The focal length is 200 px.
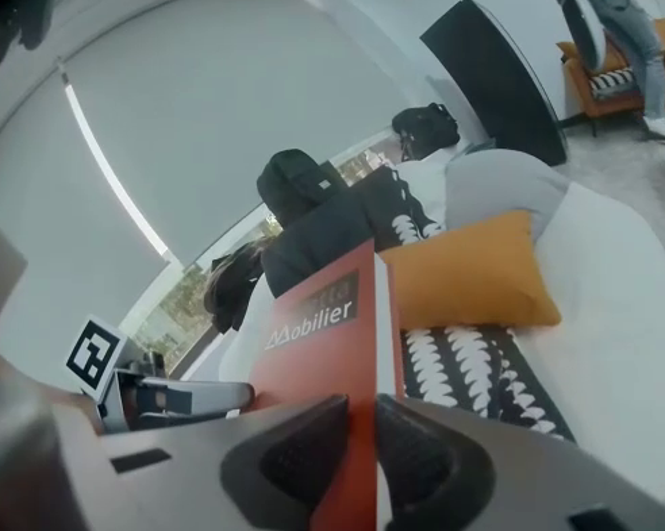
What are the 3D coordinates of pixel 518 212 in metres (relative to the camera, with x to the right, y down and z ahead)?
(0.280, -0.093, 0.238)

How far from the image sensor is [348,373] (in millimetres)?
112

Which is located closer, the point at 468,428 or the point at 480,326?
the point at 468,428

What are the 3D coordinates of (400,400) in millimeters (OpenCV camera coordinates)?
(30, 63, 79)

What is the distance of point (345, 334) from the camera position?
128mm

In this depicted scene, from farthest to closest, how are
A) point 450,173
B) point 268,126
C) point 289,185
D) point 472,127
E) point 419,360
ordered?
point 472,127, point 268,126, point 289,185, point 450,173, point 419,360

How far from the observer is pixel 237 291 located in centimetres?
69.9

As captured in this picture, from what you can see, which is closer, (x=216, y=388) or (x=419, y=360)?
(x=216, y=388)

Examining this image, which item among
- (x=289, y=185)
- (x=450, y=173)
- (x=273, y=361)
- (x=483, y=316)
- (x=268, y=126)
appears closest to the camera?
(x=273, y=361)

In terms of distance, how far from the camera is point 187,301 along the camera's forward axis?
35.78 inches

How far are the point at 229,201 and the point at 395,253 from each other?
799 mm

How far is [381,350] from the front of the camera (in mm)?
114

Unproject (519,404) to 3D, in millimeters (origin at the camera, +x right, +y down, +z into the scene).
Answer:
(189, 139, 126)

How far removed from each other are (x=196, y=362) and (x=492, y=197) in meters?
1.20

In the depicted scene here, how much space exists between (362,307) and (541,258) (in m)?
0.31

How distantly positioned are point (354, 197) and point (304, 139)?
0.66 meters

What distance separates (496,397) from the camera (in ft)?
0.50

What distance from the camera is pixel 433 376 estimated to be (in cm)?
22.6

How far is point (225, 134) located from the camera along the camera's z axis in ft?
2.79

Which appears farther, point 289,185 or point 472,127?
point 472,127

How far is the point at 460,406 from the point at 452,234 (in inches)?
9.32

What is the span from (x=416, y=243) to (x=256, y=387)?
0.30 m

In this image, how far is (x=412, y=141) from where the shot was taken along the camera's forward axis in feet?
3.52
